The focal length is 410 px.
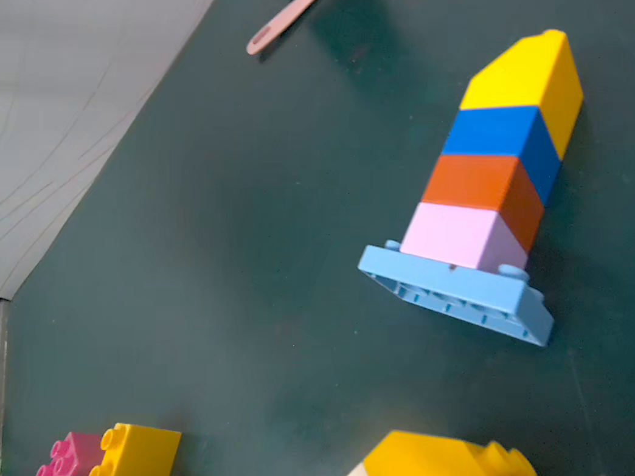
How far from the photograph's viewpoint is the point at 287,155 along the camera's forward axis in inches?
11.53

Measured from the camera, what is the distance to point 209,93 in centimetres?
45.9

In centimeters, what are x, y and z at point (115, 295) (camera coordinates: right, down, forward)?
(-16.9, 4.8, 37.6)

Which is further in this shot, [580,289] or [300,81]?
[300,81]

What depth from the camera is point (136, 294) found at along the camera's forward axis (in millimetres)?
351

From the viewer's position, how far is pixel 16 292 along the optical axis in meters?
0.613

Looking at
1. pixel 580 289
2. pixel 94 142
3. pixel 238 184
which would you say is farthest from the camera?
pixel 94 142

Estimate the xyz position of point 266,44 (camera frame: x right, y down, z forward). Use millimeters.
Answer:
(-42, -163, 401)

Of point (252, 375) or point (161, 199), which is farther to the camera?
point (161, 199)

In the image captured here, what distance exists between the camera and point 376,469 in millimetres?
108

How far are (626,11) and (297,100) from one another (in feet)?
0.696

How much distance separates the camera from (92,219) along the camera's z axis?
0.536 meters

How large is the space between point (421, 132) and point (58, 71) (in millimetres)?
553

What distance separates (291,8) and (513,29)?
0.241 meters

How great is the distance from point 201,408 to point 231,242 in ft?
0.339

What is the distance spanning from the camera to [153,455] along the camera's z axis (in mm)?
225

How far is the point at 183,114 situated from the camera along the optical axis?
489mm

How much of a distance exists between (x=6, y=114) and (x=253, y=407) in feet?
1.840

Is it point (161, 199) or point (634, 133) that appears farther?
point (161, 199)

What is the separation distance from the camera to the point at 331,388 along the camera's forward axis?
0.178 m

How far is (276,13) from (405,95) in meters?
0.247

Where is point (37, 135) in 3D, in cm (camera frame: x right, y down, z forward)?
(-35.9, -12.1, 60.7)

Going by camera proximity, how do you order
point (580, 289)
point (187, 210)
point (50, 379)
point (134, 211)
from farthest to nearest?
point (134, 211)
point (50, 379)
point (187, 210)
point (580, 289)
